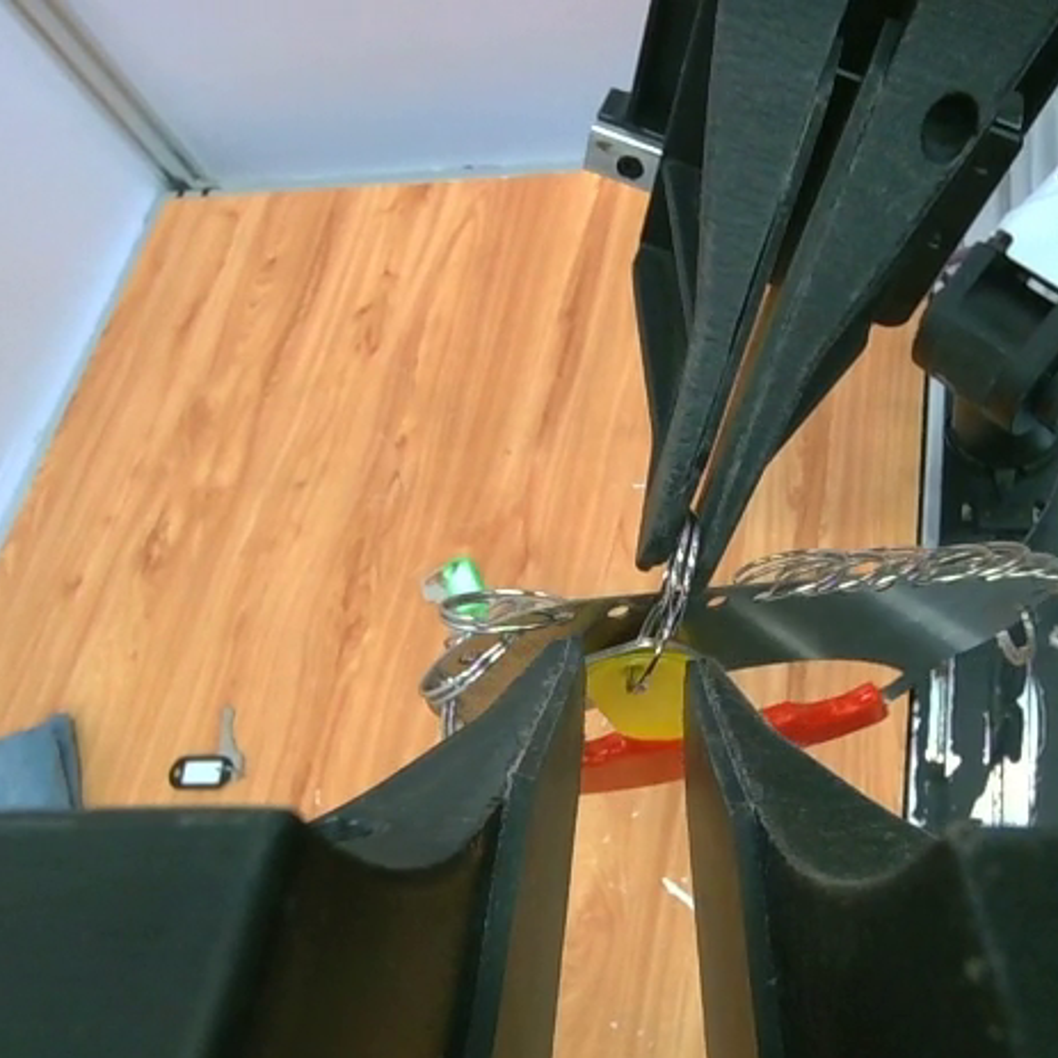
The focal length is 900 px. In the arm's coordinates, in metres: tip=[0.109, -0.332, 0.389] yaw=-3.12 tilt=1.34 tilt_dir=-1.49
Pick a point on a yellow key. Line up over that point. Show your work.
Yellow key: pixel (645, 709)
Going straight down, the gripper lands at: (665, 717)
Error right in the picture ≈ -0.005 m
Error up in the picture ≈ 0.002 m
Picture right, in the arm's axes = (cos(yaw), sin(yaw)) = (cos(-3.12), sin(-3.12)) = (-1.000, -0.022)
Picture up, in the arm's axes = (-sin(yaw), cos(yaw)) = (0.022, -1.000)
Move = error right × picture right + error up × picture up = -0.005 × (-1.000, -0.022) + 0.002 × (0.022, -1.000) = (0.005, -0.002) m
New position = tip + move = (0.109, -0.332) + (0.005, -0.002) = (0.114, -0.334) m
Length of the move = √(0.005² + (-0.002)²) = 0.005 m
Lined up already (within 0.02 m)? 0.005 < 0.02, so yes
